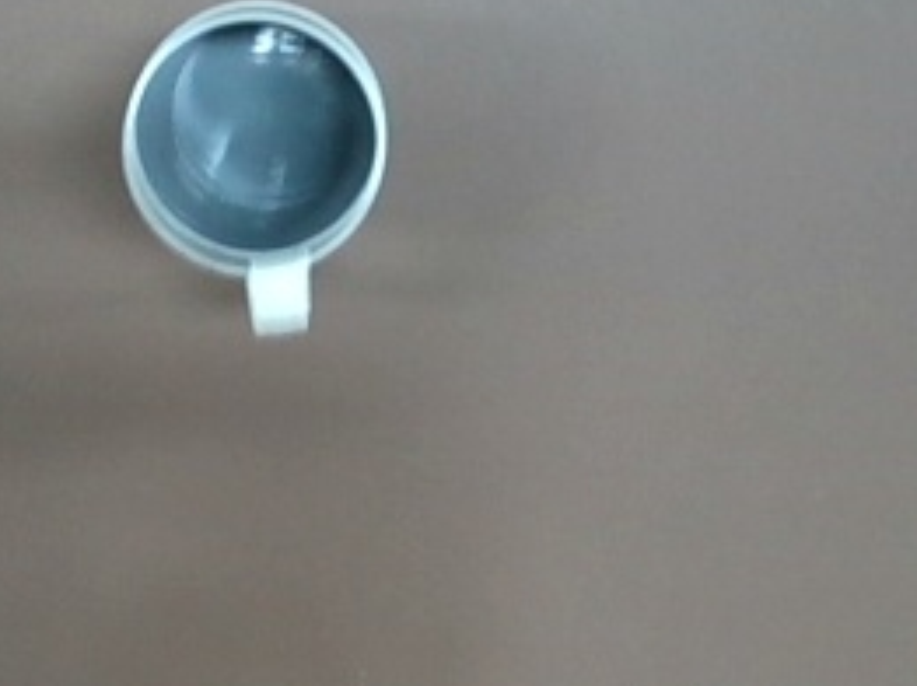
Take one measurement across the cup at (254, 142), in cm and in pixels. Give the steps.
Real size ≈ 9.5 cm
Endpoints: (191, 261), (321, 17)
Apparent size = √((321 - 191)² + (261 - 17)²) = 276 px
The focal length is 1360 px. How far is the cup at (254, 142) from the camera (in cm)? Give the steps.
Distance = focal length × real size / apparent size = 1360 × 9.5 / 276 = 46.8 cm
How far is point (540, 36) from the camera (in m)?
0.509
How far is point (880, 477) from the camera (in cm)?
53.8
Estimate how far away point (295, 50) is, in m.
0.483
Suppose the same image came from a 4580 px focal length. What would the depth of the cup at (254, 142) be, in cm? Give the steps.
Distance = focal length × real size / apparent size = 4580 × 9.5 / 276 = 157.6 cm
